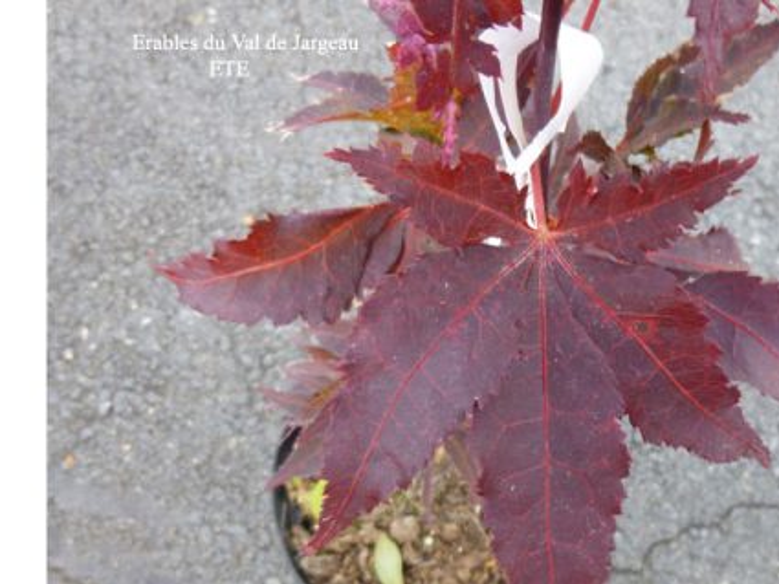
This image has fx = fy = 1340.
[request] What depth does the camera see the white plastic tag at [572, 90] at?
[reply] Approx. 33.7 cm.
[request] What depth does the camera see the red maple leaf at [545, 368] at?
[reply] Approx. 32.5 cm.
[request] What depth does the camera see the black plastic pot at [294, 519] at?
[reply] Approx. 50.7 cm.
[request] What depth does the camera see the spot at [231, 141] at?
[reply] Approx. 57.8 cm.
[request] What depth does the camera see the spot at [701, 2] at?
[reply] Approx. 29.2 cm.
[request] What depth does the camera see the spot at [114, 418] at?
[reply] Approx. 53.4 cm.
